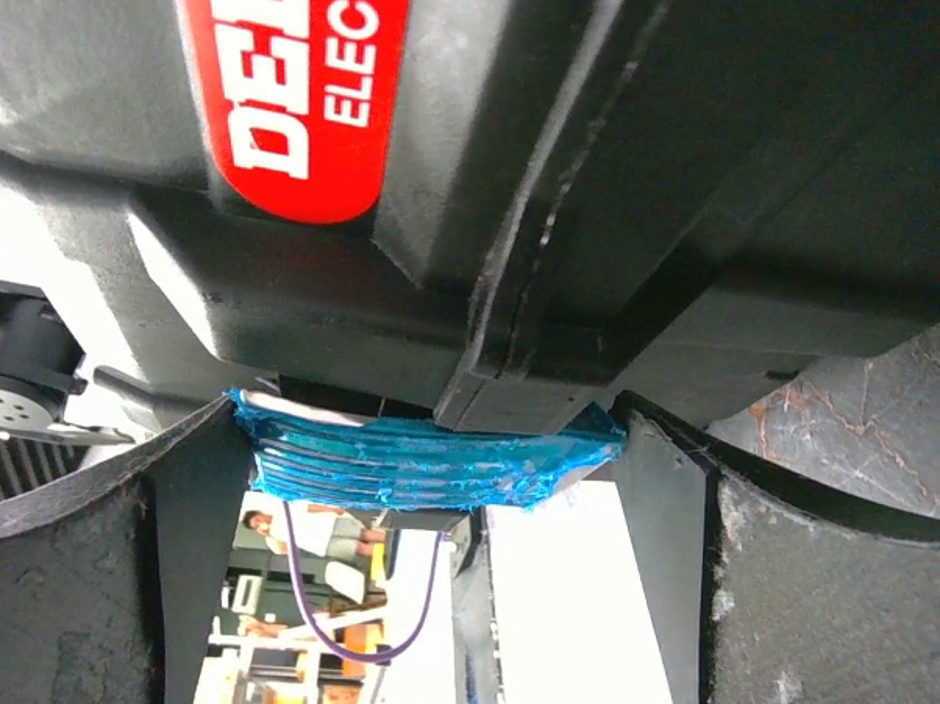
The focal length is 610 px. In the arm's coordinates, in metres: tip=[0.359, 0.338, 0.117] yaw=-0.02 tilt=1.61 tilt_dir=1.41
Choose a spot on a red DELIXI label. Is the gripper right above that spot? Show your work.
Red DELIXI label: at (300, 33)
Going straight down, the gripper lands at: (805, 466)
Error right in the picture ≈ 0.087 m (as if seen from straight overhead; perspective puts the point's pixel left of the landing spot)
Error up in the picture ≈ -0.029 m (as if seen from straight overhead; perspective puts the point's pixel above the landing spot)
Picture right, in the arm's axes = (cos(yaw), sin(yaw)) = (cos(-0.02), sin(-0.02)) = (1.000, -0.020)
Picture up, in the arm's axes = (-sin(yaw), cos(yaw)) = (0.020, 1.000)
Move = error right * picture right + error up * picture up = 0.087 * (1.000, -0.020) + (-0.029) * (0.020, 1.000) = (0.086, -0.031) m
Goal = tip + move = (0.359, 0.338) + (0.086, -0.031) = (0.445, 0.307) m
Length of the move = sqrt(0.086^2 + (-0.031)^2) = 0.091 m
Lined up (within 0.02 m)? 0.091 >= 0.02, so no
